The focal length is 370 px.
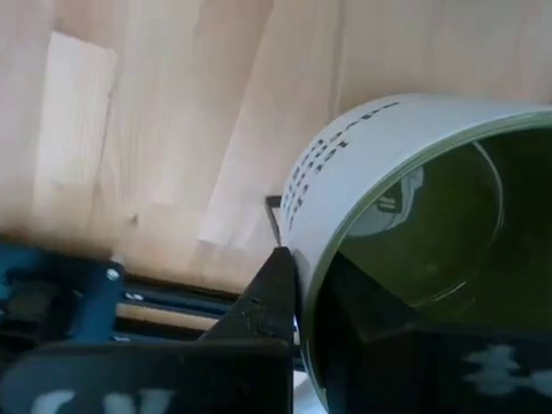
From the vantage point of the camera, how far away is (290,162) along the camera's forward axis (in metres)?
0.320

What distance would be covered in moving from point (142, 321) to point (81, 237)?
9.8 centimetres

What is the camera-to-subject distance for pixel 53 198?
0.951 feet

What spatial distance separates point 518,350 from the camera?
1.44 inches

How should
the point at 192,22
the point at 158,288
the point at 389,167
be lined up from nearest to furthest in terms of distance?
the point at 389,167 < the point at 192,22 < the point at 158,288

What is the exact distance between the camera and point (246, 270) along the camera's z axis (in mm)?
359

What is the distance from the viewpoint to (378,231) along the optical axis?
0.496 ft

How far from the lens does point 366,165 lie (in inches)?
3.38

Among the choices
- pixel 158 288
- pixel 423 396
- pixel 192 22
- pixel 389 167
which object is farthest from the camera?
pixel 158 288

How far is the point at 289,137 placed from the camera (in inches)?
12.19

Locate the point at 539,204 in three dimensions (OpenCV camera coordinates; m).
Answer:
(0.089, -0.001, 0.131)

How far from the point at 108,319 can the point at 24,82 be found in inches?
7.93

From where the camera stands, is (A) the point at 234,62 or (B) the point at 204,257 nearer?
(A) the point at 234,62

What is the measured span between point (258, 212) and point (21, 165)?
0.634ft

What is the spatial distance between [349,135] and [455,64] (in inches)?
10.11

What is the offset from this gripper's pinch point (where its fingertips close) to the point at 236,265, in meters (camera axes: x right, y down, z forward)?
(-0.042, 0.037, 0.244)

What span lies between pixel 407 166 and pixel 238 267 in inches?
11.56

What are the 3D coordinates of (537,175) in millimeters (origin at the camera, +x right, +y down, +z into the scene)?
(85, -10, 125)

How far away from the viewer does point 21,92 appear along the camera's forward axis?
0.828ft

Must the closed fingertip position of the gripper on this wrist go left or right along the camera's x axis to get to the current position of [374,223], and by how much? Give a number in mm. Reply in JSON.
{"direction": "right", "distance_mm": 35}

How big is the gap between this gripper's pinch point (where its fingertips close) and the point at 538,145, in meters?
0.084

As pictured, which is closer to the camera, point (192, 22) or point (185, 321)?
point (192, 22)

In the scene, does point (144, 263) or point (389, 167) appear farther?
point (144, 263)

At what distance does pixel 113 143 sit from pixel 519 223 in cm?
26.3

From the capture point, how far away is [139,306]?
0.328m

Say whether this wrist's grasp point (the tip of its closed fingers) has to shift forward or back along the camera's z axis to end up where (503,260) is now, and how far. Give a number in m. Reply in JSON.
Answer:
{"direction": "forward", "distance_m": 0.034}

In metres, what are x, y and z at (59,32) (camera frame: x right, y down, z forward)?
(-0.147, -0.118, 0.242)
